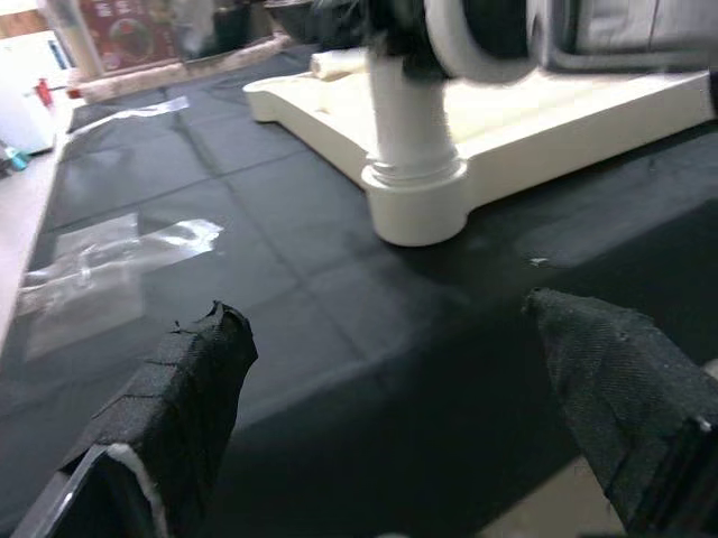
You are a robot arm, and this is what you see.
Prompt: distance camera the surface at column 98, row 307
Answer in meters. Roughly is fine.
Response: Approximately 0.25 m

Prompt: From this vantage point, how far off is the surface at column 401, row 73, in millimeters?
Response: Approximately 207 mm

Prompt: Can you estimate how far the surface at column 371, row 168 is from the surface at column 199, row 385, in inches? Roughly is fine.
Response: Approximately 8 in

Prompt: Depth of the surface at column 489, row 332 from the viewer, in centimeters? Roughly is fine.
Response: Approximately 20 cm

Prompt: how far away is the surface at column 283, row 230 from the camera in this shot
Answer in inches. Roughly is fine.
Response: Approximately 12 in

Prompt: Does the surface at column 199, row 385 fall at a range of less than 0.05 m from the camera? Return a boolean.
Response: False

